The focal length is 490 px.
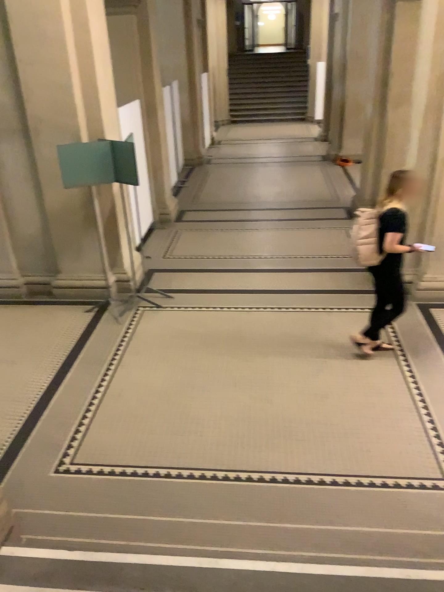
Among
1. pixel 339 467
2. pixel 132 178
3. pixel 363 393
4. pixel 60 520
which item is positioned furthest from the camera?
pixel 132 178

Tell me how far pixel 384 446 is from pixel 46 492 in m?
2.32

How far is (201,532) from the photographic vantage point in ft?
9.57

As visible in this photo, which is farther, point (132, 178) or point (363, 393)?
point (132, 178)

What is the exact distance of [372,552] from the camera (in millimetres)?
2758

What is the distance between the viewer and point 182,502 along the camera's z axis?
3133 mm

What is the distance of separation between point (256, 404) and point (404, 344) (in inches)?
65.6

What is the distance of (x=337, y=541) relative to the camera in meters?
2.84

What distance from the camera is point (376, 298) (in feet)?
14.1

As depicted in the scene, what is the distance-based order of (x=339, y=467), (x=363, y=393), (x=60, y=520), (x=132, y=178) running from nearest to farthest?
(x=60, y=520), (x=339, y=467), (x=363, y=393), (x=132, y=178)

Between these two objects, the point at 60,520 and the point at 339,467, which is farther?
the point at 339,467

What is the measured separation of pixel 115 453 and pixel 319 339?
7.25 feet

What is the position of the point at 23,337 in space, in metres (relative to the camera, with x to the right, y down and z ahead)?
(-1.98, 0.48, 4.94)

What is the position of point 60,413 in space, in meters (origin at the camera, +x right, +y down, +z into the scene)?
(-1.28, 0.99, 3.92)

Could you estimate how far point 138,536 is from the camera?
2896mm

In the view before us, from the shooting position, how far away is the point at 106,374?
4383mm

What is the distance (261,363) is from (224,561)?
6.76 feet

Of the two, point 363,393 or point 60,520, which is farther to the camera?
point 363,393

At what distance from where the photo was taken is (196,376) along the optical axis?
4336mm

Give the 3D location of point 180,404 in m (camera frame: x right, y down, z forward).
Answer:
(-0.33, 0.93, 4.00)

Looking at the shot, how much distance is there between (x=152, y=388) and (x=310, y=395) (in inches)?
52.0

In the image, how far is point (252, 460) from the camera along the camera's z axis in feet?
11.2

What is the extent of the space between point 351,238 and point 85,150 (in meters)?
2.66
